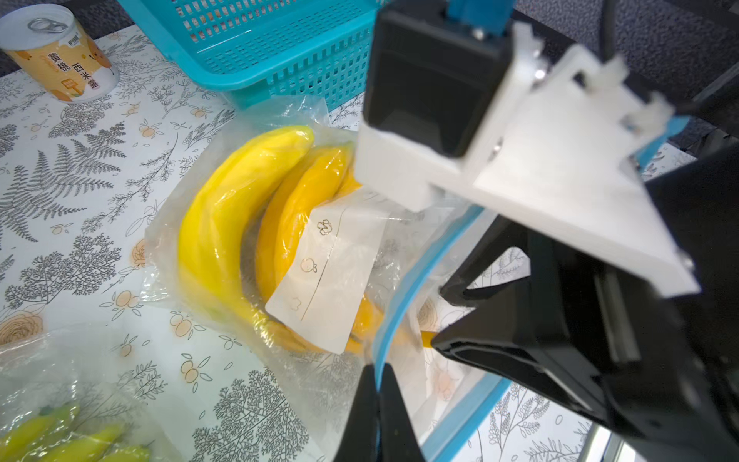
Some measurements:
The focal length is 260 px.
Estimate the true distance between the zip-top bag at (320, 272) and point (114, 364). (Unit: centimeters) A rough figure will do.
Around 19 centimeters.
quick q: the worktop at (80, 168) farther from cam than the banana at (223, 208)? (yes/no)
Yes.
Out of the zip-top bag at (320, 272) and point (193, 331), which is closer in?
The zip-top bag at (320, 272).
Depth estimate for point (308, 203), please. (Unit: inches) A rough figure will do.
Around 7 inches.
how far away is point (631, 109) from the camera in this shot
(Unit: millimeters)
Around 66 millimeters.
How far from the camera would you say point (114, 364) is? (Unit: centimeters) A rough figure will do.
Around 20 centimeters.
